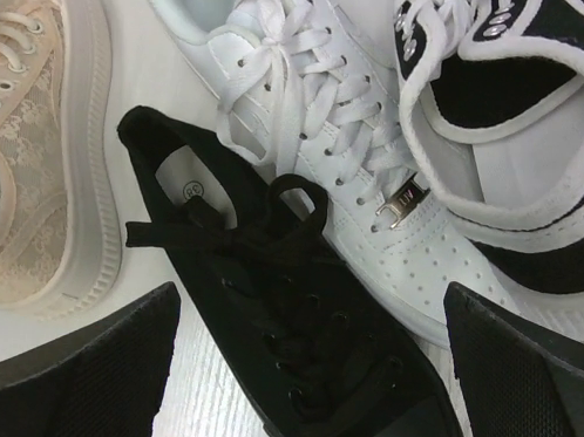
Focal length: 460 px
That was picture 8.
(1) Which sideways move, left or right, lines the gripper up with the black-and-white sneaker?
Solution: right
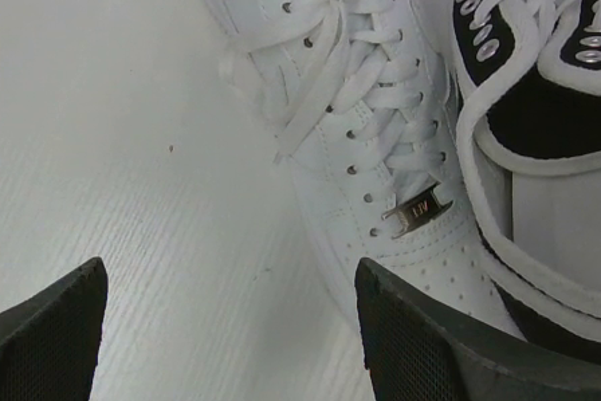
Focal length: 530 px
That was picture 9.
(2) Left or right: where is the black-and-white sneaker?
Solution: right
